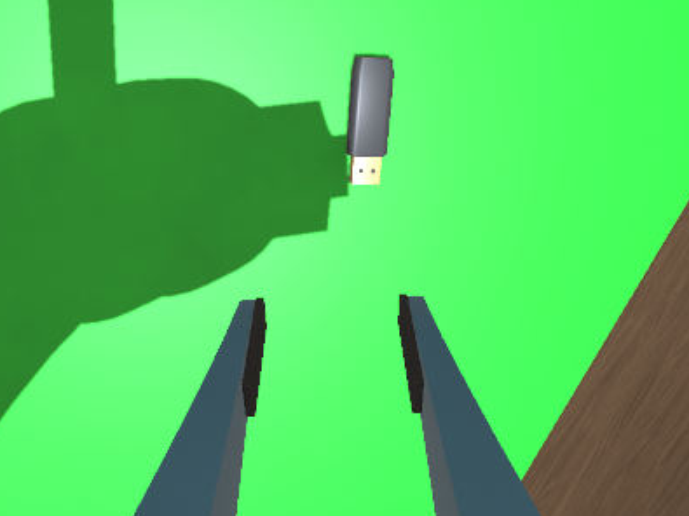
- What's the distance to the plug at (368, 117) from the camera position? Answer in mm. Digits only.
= 252
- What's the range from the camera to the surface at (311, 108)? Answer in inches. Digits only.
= 9.9
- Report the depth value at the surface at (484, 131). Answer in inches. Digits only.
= 10.9
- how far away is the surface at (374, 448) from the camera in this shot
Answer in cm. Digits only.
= 31.9
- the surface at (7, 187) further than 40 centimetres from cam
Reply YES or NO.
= NO
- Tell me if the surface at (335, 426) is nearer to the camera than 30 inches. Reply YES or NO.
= YES
